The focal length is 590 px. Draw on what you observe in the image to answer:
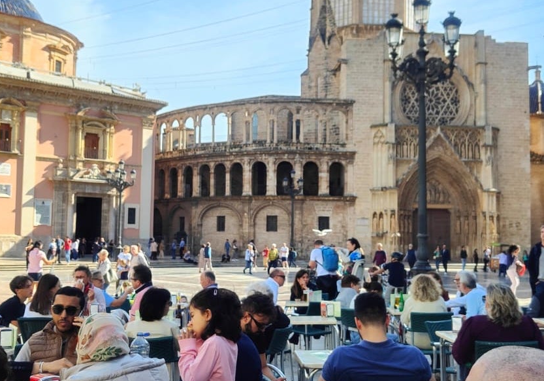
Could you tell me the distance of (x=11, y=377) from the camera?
160 inches

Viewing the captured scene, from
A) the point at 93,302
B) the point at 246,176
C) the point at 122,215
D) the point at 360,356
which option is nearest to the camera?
the point at 360,356

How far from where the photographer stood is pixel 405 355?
3.44 m

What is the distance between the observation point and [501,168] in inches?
1466

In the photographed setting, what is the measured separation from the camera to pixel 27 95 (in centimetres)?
2957

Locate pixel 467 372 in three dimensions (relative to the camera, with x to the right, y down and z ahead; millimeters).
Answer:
(1806, 1679, 5397)

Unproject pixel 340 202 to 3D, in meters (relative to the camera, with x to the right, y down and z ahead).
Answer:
(4.23, 0.73, 36.52)

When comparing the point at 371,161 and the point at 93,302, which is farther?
the point at 371,161

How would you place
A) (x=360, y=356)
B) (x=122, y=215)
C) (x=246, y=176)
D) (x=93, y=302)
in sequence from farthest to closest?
(x=246, y=176)
(x=122, y=215)
(x=93, y=302)
(x=360, y=356)

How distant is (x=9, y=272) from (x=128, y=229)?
7.85 m

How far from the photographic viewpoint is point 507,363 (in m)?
1.53

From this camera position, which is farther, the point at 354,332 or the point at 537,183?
the point at 537,183

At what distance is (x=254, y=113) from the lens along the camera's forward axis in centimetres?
3861

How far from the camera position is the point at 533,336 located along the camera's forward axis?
195 inches

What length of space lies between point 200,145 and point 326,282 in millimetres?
30031

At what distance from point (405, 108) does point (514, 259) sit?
943 inches

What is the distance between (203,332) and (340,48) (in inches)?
1547

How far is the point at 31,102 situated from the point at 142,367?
29479mm

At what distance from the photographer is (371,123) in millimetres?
36827

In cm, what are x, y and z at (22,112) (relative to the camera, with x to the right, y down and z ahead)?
(-1221, -382, 2942)

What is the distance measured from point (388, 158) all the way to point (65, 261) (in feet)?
63.4

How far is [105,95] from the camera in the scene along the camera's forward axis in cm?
3163
